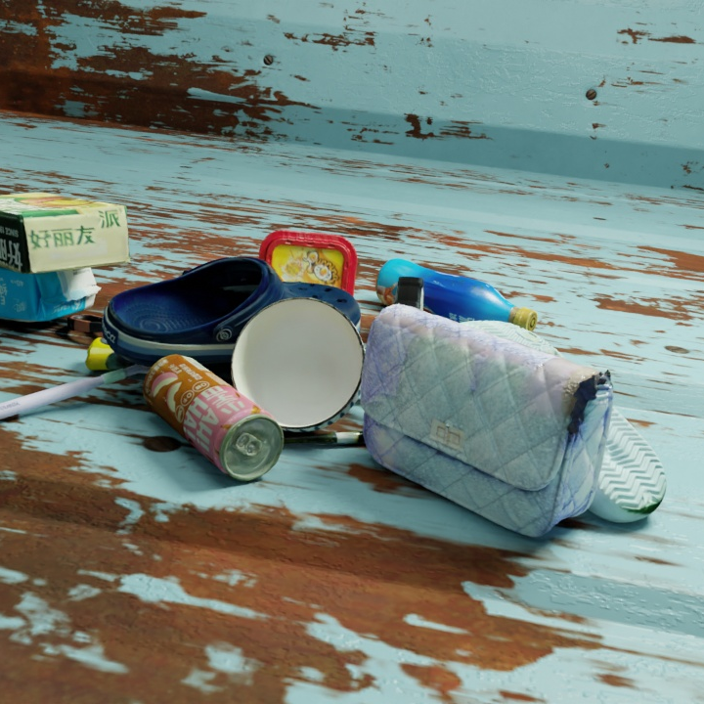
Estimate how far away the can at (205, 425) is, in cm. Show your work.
Edge pixels: (154, 363), (270, 468)
Actual span ≈ 12.9 cm
Apparent span = √((270 − 154)² + (468 − 363)²) = 156 px
Focal length ≈ 900 px
Depth = focal length × actual span ÷ apparent span = 900 × 12.9 ÷ 156 = 74.4 cm
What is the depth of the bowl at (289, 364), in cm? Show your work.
Edge pixels: (297, 297), (297, 431)
Actual span ≈ 11.8 cm
Apparent span = 431 − 297 = 134 px
Depth = focal length × actual span ÷ apparent span = 900 × 11.8 ÷ 134 = 79.3 cm
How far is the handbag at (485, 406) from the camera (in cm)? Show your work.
Edge pixels: (361, 384), (601, 466)
Actual span ≈ 19.5 cm
Apparent span = √((601 − 361)² + (466 − 384)²) = 254 px
Depth = focal length × actual span ÷ apparent span = 900 × 19.5 ÷ 254 = 69.1 cm
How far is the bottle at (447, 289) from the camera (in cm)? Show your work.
Edge pixels: (377, 278), (537, 315)
Actual span ≈ 20.8 cm
Apparent span = √((537 − 377)² + (315 − 278)²) = 164 px
Depth = focal length × actual span ÷ apparent span = 900 × 20.8 ÷ 164 = 114.1 cm
